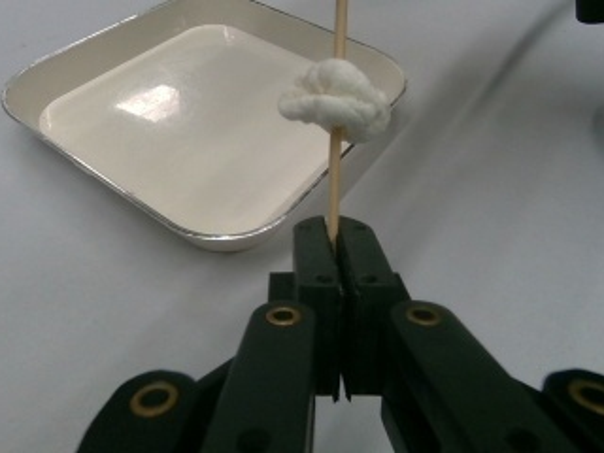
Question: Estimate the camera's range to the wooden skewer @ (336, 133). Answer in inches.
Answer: The wooden skewer @ (336, 133) sits about 4.1 inches away.

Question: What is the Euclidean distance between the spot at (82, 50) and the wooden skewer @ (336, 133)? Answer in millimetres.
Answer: Just about 171 millimetres.

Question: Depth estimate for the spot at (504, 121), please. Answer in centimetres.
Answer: The spot at (504, 121) sits about 22.2 centimetres away.

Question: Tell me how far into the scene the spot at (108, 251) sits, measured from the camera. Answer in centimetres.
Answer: Roughly 15.3 centimetres from the viewpoint.

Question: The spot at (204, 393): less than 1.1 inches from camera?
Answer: No.

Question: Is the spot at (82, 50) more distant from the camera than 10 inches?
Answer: No.

